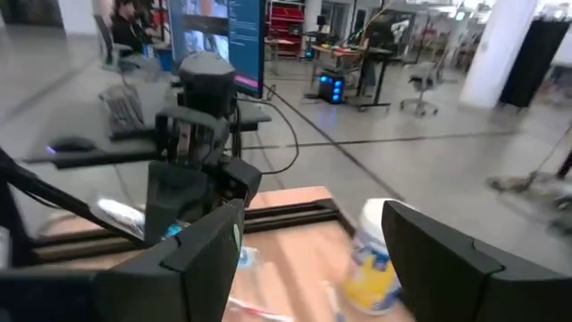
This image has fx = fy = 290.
quick q: the spot at pixel (412,96) under 290 cm from the cam? Reply YES or NO.
NO

camera to the spot at pixel (382,46) distance pls
Report lengths in cm.
466

Now determine: the spot at pixel (399,119) or the spot at pixel (41,296), which is farther from the camera?
spot at pixel (399,119)

Please tell me the depth of the spot at pixel (65,123) as seen from the camera. Report lengths in cm.
106

How far is the spot at pixel (172,15) from where the picture was taken, in cm?
122

